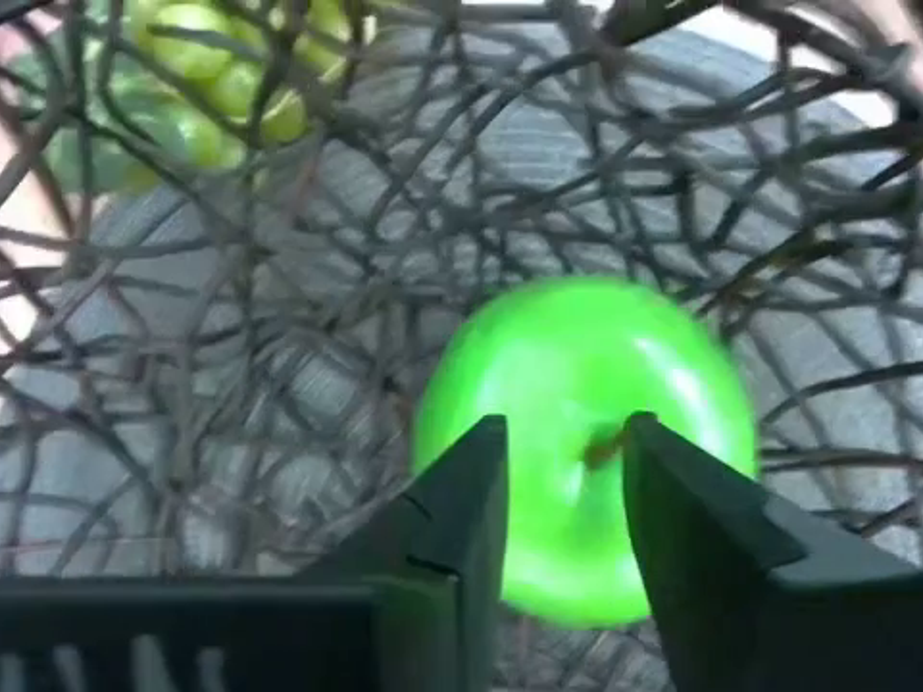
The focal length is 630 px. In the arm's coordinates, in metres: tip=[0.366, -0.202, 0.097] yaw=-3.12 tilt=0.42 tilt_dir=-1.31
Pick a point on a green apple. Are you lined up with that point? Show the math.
Green apple: pixel (679, 385)
Where the gripper would land: (582, 435)
Gap right in the image ≈ 0.020 m
Gap up in the image ≈ 0.010 m
Image right, in the arm's axes = (cos(yaw), sin(yaw)) = (cos(-3.12), sin(-3.12)) = (-1.000, -0.022)
Image up, in the arm's axes = (-sin(yaw), cos(yaw)) = (0.022, -1.000)
Move = gap right × image right + gap up × image up = 0.020 × (-1.000, -0.022) + 0.010 × (0.022, -1.000) = (-0.020, -0.010) m
Goal = tip + move = (0.366, -0.202) + (-0.020, -0.010) = (0.346, -0.212) m
Distance to move = √((-0.020)² + (-0.010)²) = 0.022 m
Lined up (within 0.02 m)? 0.022 ≥ 0.02, so no
